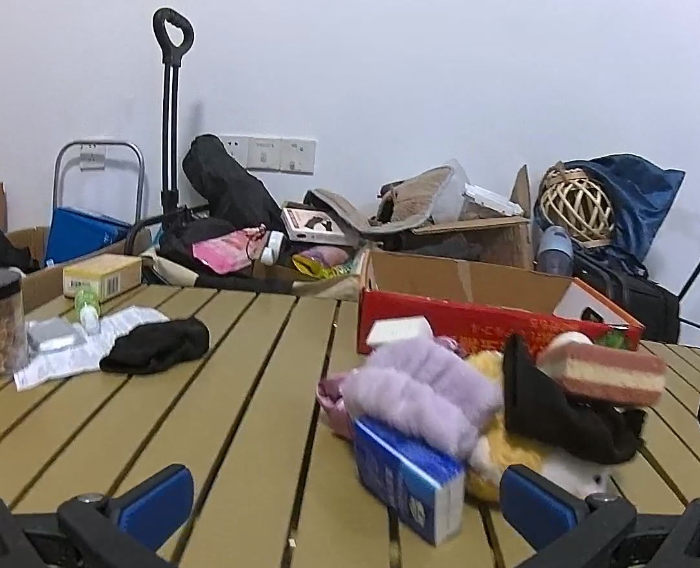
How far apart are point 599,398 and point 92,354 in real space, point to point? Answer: ~46.0 cm
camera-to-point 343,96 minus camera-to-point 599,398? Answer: ~91.7 cm
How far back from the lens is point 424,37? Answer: ~112.9 cm
